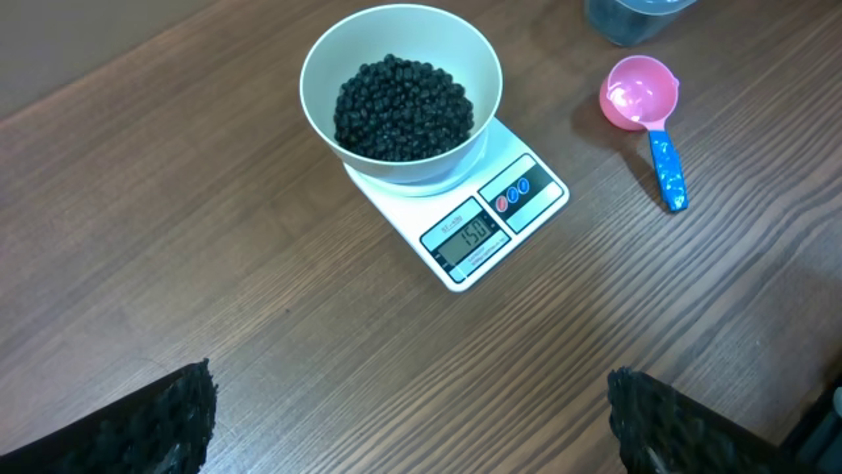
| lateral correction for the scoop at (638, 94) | right |
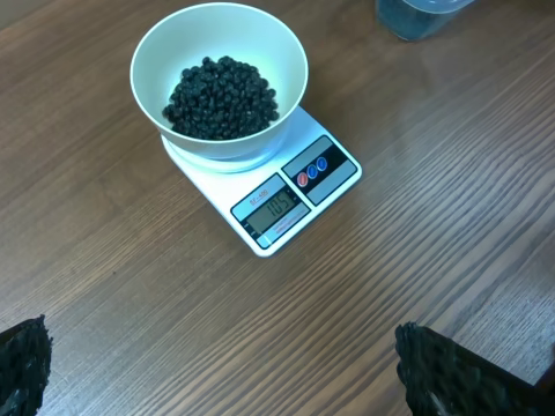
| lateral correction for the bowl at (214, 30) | left |
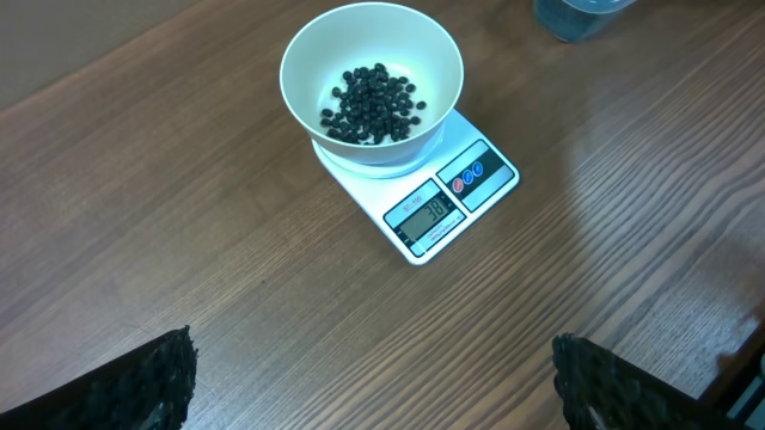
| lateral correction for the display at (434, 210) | right |
